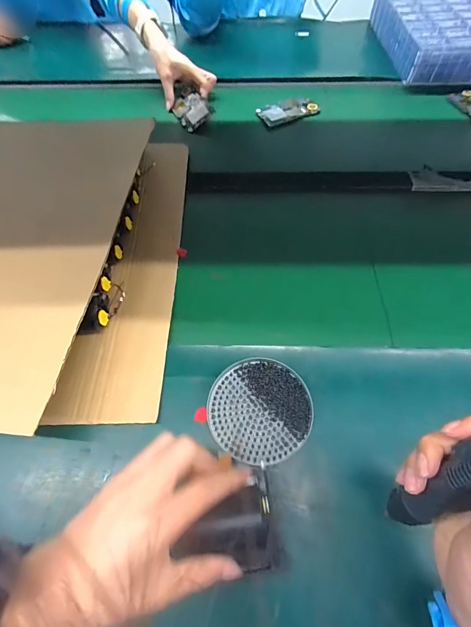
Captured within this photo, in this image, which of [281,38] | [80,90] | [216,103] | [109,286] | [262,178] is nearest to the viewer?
[109,286]

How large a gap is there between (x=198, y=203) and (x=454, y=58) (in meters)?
0.619

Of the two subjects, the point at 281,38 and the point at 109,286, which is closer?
the point at 109,286

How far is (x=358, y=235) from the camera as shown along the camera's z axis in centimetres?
62.9

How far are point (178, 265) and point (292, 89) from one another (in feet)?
1.811

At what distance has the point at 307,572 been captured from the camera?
315 millimetres

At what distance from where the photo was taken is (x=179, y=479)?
0.246 meters

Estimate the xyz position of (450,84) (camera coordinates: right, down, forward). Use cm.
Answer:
(46.4, -49.4, 71.6)

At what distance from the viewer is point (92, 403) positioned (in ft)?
1.254

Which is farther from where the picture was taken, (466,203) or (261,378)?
(466,203)

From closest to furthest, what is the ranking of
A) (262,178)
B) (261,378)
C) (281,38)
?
1. (261,378)
2. (262,178)
3. (281,38)

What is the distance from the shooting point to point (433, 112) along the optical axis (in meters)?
0.694

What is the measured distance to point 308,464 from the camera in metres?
0.355

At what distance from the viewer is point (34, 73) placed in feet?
3.151

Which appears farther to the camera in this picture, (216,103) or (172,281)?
(216,103)

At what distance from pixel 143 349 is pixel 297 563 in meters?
0.280

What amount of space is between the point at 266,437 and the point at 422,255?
1.633 feet

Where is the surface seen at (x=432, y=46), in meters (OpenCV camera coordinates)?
(0.400, -0.541, 0.672)

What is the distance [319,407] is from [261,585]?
176 millimetres

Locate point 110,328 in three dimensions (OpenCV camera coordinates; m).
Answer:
(-0.164, 0.020, 0.437)

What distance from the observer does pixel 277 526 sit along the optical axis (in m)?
0.322

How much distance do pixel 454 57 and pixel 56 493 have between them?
1009mm

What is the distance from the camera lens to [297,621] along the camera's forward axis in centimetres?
29.4
